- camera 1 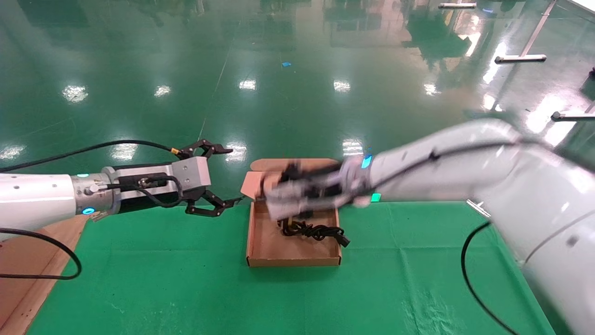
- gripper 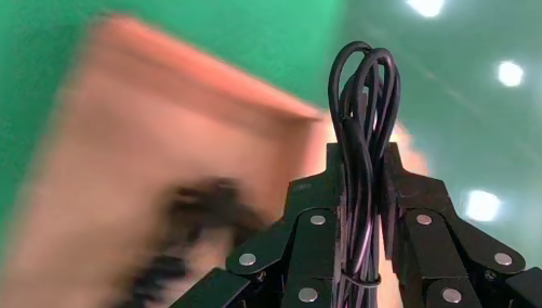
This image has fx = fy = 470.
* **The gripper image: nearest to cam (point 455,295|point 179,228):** point 455,295
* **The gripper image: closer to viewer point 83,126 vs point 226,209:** point 83,126
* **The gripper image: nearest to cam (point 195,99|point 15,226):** point 15,226
